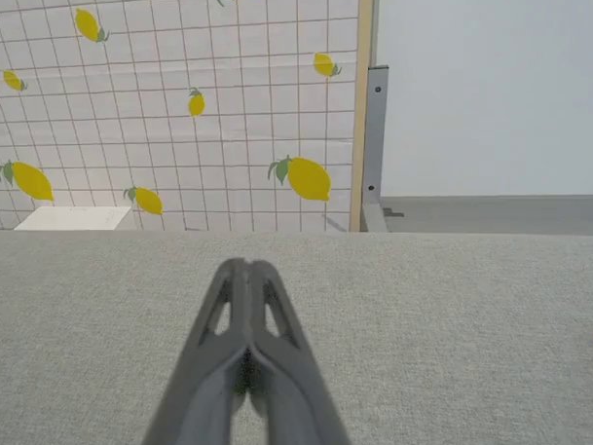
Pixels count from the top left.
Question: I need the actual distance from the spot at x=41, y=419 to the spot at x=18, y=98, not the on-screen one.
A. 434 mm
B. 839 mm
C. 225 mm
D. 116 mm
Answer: B.

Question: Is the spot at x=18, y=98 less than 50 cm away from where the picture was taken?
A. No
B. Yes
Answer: A.

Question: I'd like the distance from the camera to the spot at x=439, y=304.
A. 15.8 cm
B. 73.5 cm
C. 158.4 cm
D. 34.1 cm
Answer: D.

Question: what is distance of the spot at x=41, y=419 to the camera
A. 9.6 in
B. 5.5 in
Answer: A.

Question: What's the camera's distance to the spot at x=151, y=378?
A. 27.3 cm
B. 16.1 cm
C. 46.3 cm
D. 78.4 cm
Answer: A.

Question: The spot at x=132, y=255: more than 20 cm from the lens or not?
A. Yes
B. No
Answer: A.

